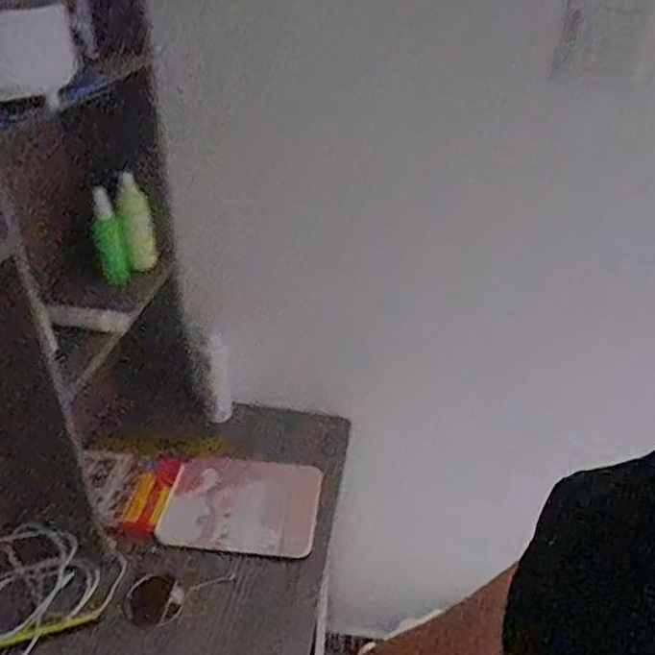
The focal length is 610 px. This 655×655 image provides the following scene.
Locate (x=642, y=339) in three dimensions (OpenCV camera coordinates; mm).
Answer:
(412, 16, 801)

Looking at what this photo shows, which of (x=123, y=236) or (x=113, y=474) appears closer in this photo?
(x=123, y=236)

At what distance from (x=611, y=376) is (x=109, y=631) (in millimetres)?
720

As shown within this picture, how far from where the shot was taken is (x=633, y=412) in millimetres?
902

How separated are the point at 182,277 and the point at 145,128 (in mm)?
220

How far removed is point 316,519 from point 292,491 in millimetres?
55

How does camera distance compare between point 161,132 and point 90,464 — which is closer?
point 161,132

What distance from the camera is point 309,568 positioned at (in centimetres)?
76.4

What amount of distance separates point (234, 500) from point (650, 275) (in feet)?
1.93

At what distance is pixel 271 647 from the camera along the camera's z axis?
2.255ft

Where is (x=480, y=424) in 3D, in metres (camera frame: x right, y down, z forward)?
(0.241, 0.152, 0.965)

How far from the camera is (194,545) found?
2.547 feet

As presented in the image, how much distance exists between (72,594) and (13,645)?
0.240 feet

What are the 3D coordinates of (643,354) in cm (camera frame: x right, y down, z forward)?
(42.4, 3.7, 82.2)

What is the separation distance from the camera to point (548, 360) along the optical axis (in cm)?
85.3

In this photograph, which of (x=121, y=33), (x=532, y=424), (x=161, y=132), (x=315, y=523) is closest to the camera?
(x=121, y=33)

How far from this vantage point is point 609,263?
678 millimetres

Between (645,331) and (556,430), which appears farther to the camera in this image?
(556,430)

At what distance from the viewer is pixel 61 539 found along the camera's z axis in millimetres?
717

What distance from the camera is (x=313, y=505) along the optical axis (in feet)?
2.72

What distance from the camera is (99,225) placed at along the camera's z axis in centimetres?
75.3

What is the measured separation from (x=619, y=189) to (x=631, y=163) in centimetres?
4.5

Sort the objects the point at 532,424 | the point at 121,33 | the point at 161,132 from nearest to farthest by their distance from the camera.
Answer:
the point at 121,33, the point at 161,132, the point at 532,424
